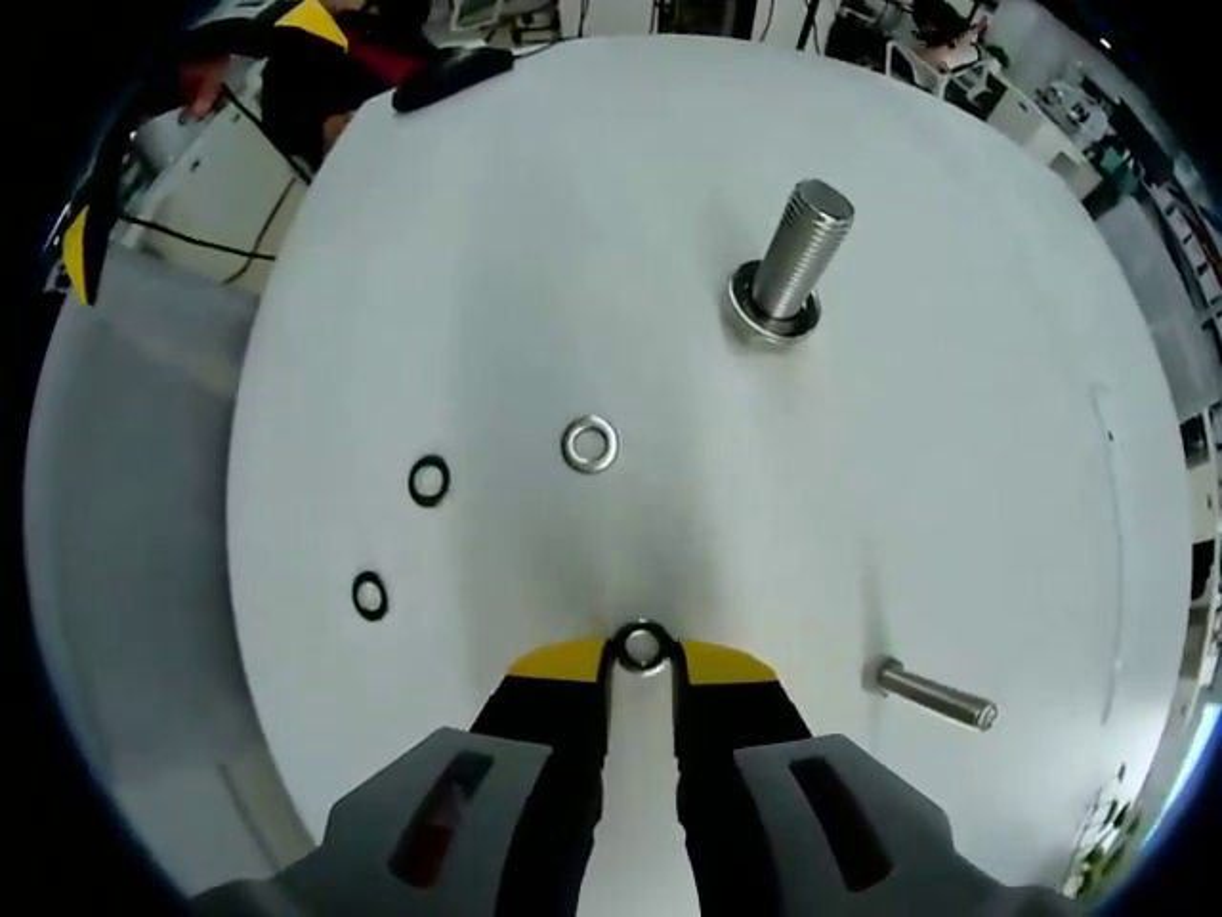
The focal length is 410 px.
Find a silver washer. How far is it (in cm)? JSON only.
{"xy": [592, 442], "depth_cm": 13.8}
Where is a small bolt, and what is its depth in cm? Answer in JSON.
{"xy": [936, 694], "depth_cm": 8.2}
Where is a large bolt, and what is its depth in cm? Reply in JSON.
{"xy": [793, 256], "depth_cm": 10.1}
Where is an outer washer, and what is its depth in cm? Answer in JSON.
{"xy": [369, 597], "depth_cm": 12.6}
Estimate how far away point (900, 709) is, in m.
0.114
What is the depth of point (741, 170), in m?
0.168
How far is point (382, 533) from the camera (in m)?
0.131
